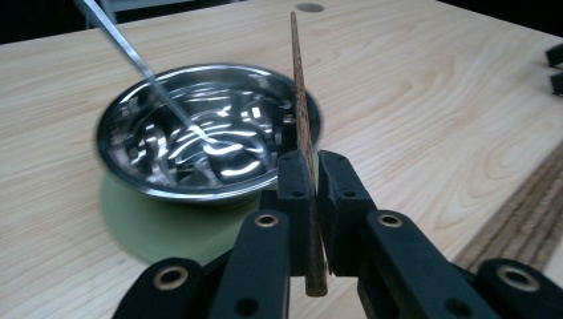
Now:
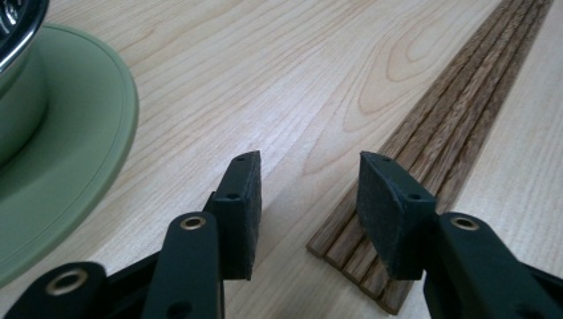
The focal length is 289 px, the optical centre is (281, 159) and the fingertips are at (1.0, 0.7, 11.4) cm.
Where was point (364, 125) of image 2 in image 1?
[473, 204]
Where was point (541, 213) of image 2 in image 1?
out of view
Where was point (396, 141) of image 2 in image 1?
[491, 226]
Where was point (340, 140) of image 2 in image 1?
[458, 211]
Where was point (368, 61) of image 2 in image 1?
[471, 162]
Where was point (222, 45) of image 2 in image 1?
[369, 137]
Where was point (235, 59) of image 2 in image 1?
[380, 147]
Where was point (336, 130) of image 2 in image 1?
[455, 204]
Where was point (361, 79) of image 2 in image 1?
[467, 173]
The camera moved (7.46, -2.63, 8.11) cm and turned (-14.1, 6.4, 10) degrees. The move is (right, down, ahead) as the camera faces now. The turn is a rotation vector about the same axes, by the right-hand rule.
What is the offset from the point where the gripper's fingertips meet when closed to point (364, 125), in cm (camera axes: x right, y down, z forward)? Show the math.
Match in image 1: (473, 204)
Lens distortion: small
Without the rotation = (473, 204) rotated by (14.1, -6.4, -10) degrees = (429, 103)
Parallax in x = 429 - 364 = 65 px
Pixels from centre = 429 - 281 = 148 px
Depth = (focal length * move right - pixels from centre * move ahead) / parallax = (289 * 7.46 - 148 * 8.11) / 65 = (2155.94 - 1200.28) / 65 = 955.66 / 65 = 14.7 cm
Right of the camera = (x - centre x) * depth / focal length = (364 - 281) * 14.7 / 289 = 4.2 cm
Down from the camera = (y - centre y) * depth / focal length = (125 - 159) * 14.7 / 289 = -1.7 cm
Offset = (right, down, depth) - fingertips = (4.2, -1.7, 14.7) - (1.0, 0.7, 11.4) = (3.2, -2.4, 3.3) cm
Would the fingertips close on that exact spot? no
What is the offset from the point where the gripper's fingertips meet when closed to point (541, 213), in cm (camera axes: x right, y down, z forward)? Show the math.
Match in image 1: out of view, so can't triangulate
Depth by eye ~ 11.9 cm
Right of the camera = (x - centre x) * depth / focal length = (541 - 281) * 11.9 / 289 = 10.7 cm
Down from the camera = (y - centre y) * depth / focal length = (213 - 159) * 11.9 / 289 = 2.2 cm
Offset = (right, down, depth) - fingertips = (10.7, 2.2, 11.9) - (1.0, 0.7, 11.4) = (9.7, 1.5, 0.5) cm
Would the fingertips close on that exact spot? no
